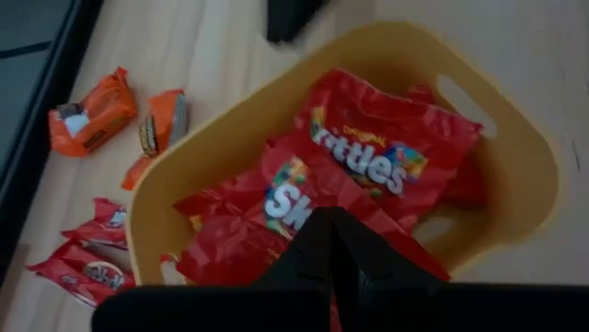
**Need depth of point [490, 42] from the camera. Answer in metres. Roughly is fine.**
0.17 metres.

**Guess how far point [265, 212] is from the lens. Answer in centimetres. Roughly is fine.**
12 centimetres.

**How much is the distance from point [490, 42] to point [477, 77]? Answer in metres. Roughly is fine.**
0.08 metres.

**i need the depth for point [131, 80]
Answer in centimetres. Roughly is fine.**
25 centimetres.

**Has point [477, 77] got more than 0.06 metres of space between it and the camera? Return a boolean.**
True

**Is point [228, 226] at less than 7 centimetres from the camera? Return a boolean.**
False

